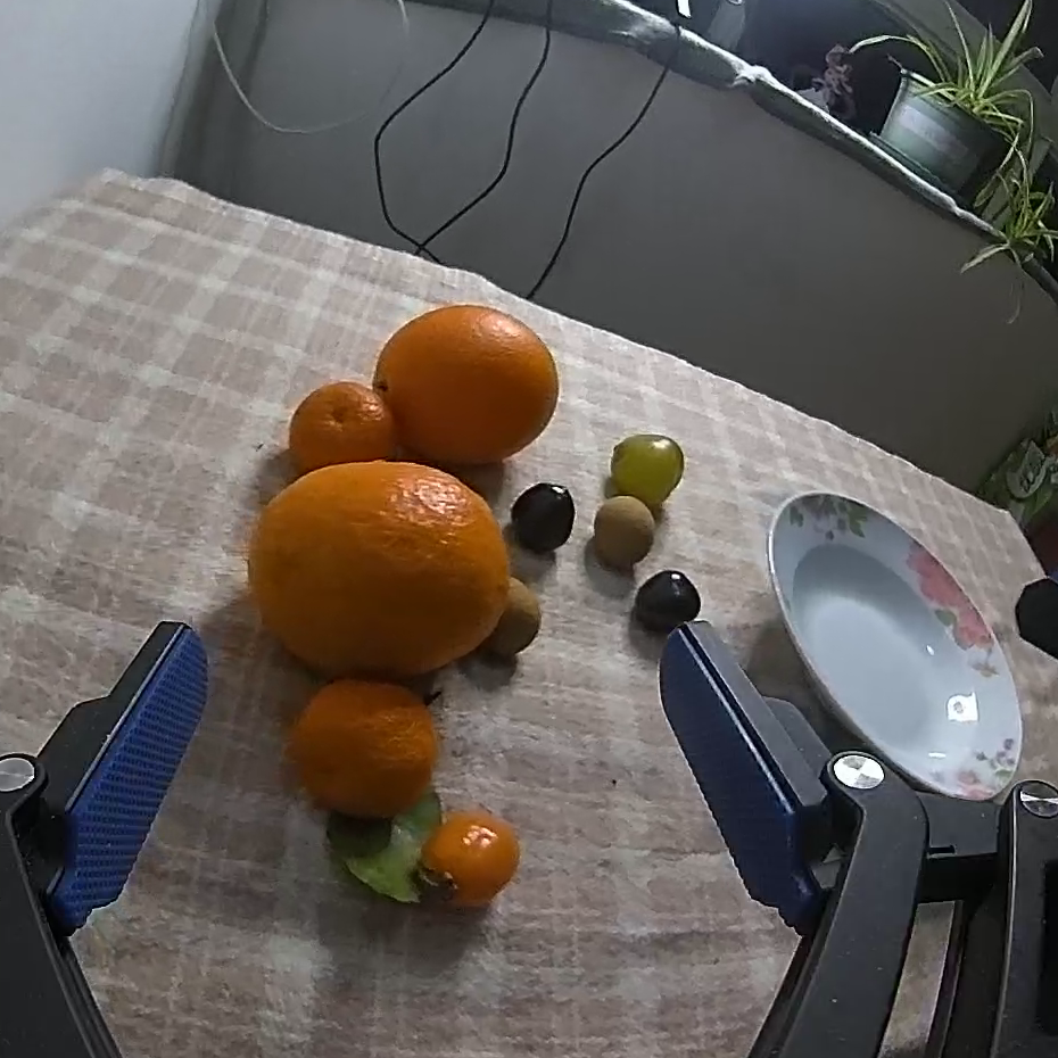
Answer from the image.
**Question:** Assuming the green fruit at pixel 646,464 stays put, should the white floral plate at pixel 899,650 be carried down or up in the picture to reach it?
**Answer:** up

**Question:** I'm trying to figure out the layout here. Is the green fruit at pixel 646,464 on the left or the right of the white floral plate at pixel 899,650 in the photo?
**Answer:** left

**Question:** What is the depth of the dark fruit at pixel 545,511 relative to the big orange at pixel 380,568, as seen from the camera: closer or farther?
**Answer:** farther

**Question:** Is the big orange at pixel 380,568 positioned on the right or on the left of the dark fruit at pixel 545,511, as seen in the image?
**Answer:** left

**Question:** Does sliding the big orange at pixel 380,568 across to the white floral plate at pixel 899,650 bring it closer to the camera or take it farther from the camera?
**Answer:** farther

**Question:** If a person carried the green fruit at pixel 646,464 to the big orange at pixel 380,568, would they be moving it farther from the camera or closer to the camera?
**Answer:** closer

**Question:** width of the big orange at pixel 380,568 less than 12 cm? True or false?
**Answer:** true

